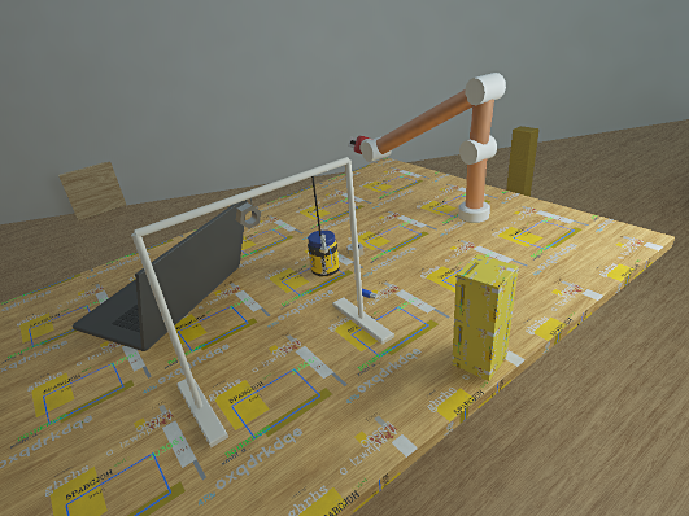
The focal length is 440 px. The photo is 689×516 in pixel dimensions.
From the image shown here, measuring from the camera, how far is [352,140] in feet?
4.942

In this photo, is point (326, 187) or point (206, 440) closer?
point (206, 440)

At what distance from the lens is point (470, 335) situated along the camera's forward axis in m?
0.722

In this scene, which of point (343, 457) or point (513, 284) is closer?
point (343, 457)

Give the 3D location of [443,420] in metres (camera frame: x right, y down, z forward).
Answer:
(0.149, 0.247, 0.684)

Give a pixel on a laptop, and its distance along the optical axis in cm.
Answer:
[177,280], 86.6 cm

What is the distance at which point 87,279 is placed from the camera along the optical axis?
3.740 feet

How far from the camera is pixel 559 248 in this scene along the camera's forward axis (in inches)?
42.14

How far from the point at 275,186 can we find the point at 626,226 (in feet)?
3.039

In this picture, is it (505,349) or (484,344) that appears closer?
(484,344)

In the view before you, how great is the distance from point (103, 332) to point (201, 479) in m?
0.455

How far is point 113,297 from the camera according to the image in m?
1.032

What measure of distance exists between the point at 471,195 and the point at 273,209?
2.001 feet

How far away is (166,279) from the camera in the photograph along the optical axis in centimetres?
82.8

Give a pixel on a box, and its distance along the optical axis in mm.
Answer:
[483, 315], 686 mm

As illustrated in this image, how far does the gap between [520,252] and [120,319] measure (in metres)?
0.932

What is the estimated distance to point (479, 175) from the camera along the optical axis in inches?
45.58

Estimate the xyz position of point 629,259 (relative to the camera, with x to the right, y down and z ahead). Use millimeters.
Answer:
(623, 4, 1006)

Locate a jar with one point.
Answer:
(319, 259)

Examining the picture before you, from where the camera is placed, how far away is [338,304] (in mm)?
937
